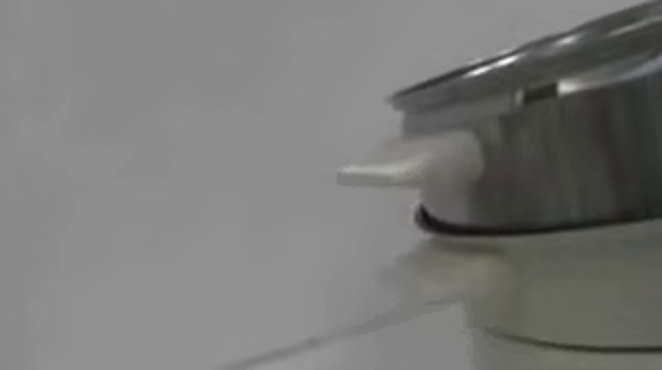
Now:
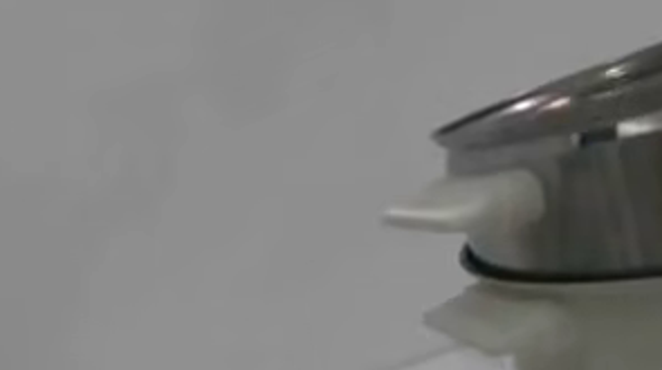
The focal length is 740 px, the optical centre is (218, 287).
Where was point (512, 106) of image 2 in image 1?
[471, 71]
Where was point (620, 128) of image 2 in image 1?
[559, 87]
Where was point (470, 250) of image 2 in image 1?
[424, 209]
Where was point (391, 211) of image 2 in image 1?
[348, 168]
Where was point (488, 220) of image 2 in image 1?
[431, 177]
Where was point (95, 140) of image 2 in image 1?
[74, 100]
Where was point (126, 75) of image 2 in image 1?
[105, 35]
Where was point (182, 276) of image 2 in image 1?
[159, 237]
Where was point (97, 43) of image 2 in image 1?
[77, 3]
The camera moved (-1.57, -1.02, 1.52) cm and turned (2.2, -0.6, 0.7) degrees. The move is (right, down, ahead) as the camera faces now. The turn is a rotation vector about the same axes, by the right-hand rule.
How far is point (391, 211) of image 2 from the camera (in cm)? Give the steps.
Match in image 1: (348, 168)
Lens distortion: small
Without the rotation = (348, 168) rotated by (-2.2, 0.6, -0.7) degrees = (354, 195)
Shift in x = 354 − 391 = -37 px
Pixels from centre = 354 − 218 = 136 px
Depth = (focal length × move right − pixels from centre × move ahead) ÷ shift = (740 × (-1.57) − 136 × 1.52) ÷ (-37) = (-1161.8 − 206.72) ÷ (-37) = -1368.52 ÷ (-37) = 37.0 cm
